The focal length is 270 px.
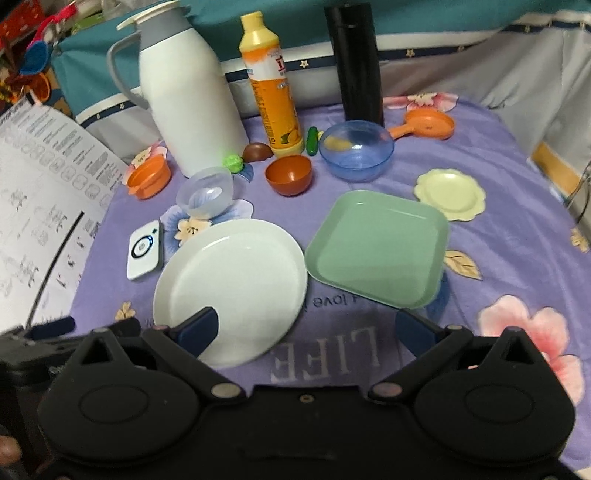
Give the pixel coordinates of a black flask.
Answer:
(358,62)

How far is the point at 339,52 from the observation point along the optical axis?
31.8 centimetres

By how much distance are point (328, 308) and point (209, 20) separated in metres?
0.47

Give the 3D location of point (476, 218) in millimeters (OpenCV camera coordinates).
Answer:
(211, -31, 292)

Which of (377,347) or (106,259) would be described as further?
(106,259)

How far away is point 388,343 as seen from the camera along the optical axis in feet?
0.76

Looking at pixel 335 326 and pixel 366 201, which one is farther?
pixel 366 201

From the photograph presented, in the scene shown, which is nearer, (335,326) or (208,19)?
(335,326)

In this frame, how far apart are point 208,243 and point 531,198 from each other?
0.46 metres

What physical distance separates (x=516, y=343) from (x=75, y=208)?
0.70 metres

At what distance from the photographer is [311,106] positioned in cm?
50.0

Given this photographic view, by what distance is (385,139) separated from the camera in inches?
14.15

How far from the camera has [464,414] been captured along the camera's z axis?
0.04 m

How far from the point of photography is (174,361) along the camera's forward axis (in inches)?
2.53

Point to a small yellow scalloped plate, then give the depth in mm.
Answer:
[448,193], 321 mm

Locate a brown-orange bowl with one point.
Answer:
[290,175]

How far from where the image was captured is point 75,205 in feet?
1.47

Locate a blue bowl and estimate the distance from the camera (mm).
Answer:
(357, 150), 402 mm

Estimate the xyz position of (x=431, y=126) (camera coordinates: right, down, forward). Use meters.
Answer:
(0.224, -0.208, 0.421)

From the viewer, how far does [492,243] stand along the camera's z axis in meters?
0.27

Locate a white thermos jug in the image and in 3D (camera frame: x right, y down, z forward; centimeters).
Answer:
[188,103], at (-18.0, -21.5, 35.3)

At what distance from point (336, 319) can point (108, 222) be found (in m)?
0.48

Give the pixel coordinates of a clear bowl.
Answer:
(205, 192)
